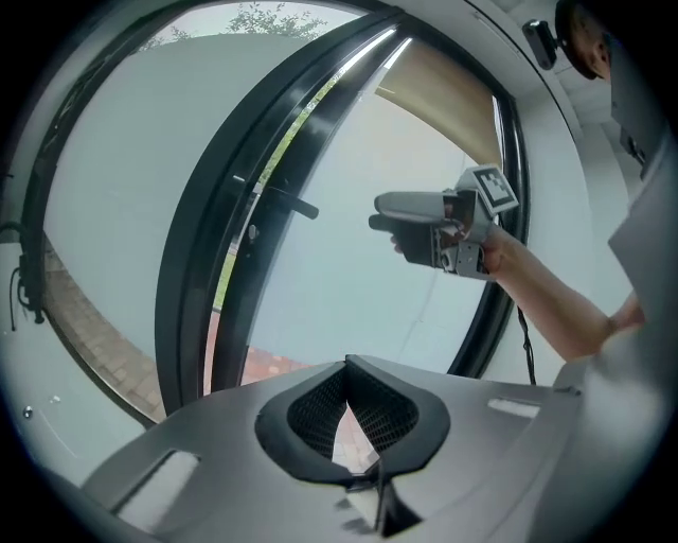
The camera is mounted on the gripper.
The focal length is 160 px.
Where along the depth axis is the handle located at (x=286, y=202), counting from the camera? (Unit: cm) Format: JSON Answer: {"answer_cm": 29.9}
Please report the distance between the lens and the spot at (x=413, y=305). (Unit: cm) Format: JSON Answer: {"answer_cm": 38.9}
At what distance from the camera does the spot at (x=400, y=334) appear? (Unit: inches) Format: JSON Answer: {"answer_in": 15.4}
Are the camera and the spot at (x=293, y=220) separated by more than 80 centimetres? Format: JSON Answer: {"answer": false}
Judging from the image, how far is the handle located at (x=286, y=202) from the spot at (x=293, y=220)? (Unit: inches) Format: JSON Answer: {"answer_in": 1.6}
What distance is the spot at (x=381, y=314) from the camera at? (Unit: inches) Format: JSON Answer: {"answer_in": 14.8}
